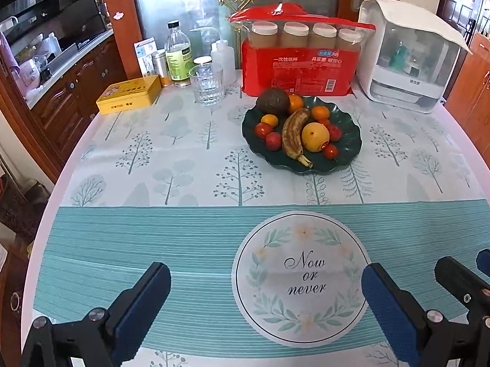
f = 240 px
(1) Put a dot at the midpoint of the bottle located at column 178, row 54 and the large yellow-orange fruit located at column 315, row 137: is the bottle located at column 178, row 54 to the dot's right or left?
Solution: Left
(2) Approaching the bottle located at column 178, row 54 to sweep it apart from the brown-spotted banana: come at it from the left or right, in camera terms?
Solution: Right
